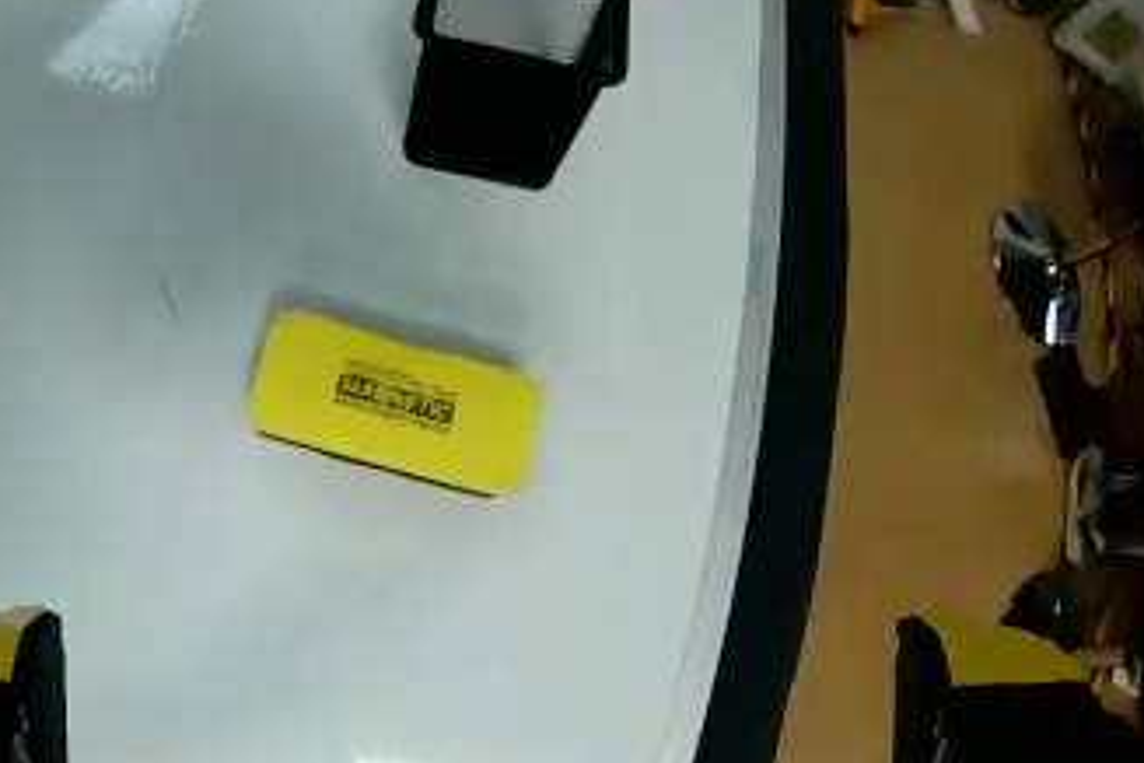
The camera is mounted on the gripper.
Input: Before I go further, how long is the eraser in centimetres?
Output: 11.0cm
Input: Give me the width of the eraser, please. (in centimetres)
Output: 5.0cm
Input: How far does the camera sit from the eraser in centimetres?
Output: 27.7cm
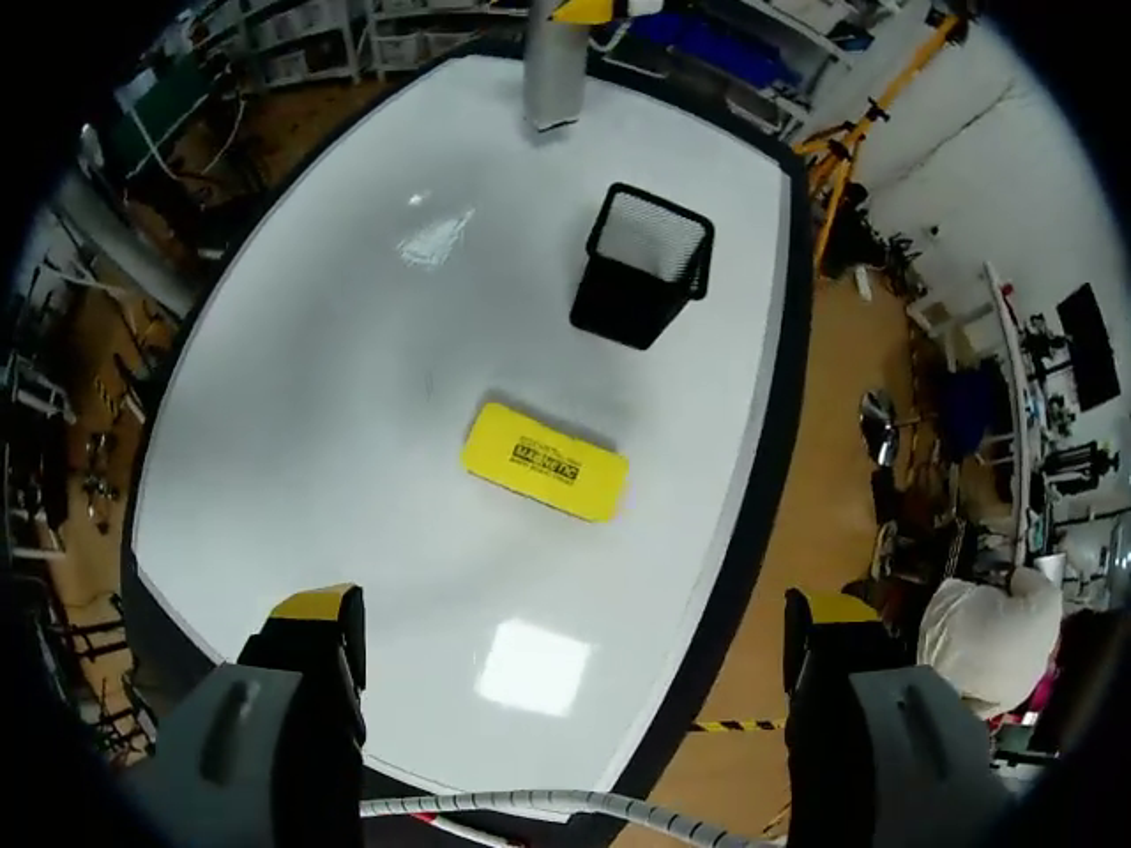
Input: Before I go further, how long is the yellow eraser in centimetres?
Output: 11.3cm
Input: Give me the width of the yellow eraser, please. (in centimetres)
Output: 4.7cm
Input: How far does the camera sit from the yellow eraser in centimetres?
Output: 24.6cm
